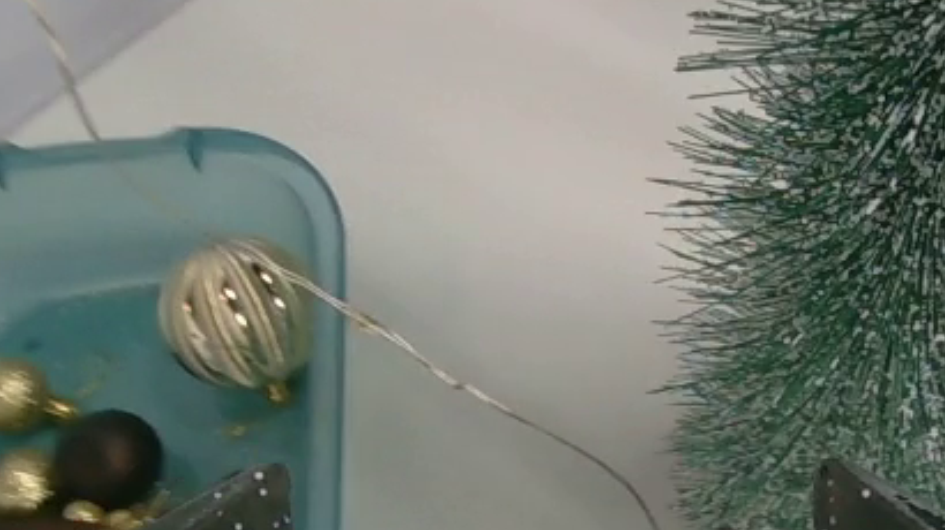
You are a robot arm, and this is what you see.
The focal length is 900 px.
> Pushed sideways the long way to the frame's border, which border does the pierced gold bauble at (8,392) hit, right or left?
right
> To tow the pierced gold bauble at (8,392) further from the centre of the photo, which side of it should the rope be tied to, left or right?
left
> If only the left half of the picture were blacked out, would the dark bauble at (109,450) be mostly blacked out too?
yes
> Pushing the dark bauble at (109,450) leftward: does that bring it nearer the image centre?
no
